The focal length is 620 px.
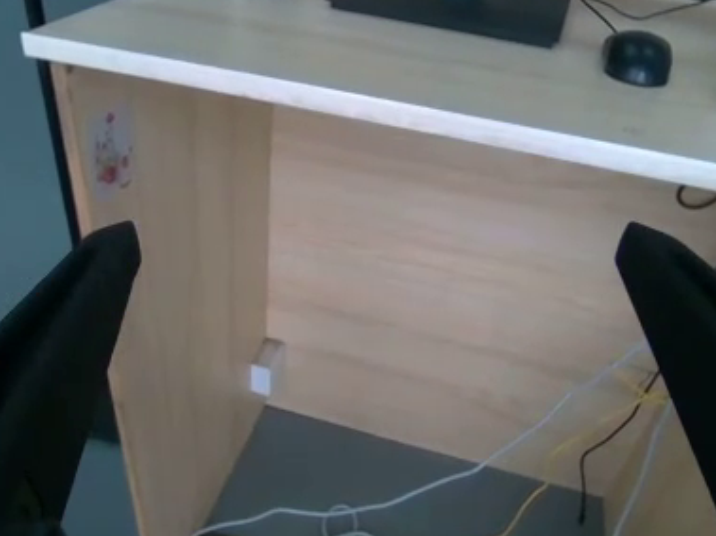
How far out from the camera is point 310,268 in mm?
1132

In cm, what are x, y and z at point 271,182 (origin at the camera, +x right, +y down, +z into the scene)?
(-14.8, -14.3, 104.2)

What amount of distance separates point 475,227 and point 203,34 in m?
0.603

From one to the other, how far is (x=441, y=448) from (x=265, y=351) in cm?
42.8

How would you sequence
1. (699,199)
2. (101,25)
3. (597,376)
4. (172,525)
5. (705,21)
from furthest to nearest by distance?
1. (597,376)
2. (172,525)
3. (699,199)
4. (705,21)
5. (101,25)

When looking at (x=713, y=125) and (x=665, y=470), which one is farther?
(x=665, y=470)

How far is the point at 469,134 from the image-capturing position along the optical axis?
1.410 ft

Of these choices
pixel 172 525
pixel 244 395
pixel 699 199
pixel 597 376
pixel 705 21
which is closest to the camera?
pixel 705 21

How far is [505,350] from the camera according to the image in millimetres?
1133

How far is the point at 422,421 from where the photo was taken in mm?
1295

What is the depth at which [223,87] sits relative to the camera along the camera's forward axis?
452 mm

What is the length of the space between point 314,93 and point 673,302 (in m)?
0.362

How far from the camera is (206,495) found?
1.144 m

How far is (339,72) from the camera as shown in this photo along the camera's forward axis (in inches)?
18.38

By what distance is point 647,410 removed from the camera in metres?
1.086

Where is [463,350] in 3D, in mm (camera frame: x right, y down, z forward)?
(191, 152, 1156)

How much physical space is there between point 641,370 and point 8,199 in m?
1.775

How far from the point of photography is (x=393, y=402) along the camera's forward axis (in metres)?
1.282

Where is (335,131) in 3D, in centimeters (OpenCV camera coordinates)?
(-3.7, -21.0, 96.2)

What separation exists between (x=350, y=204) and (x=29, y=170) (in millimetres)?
1414

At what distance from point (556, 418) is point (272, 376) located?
54.5cm

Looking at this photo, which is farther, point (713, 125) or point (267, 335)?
point (267, 335)
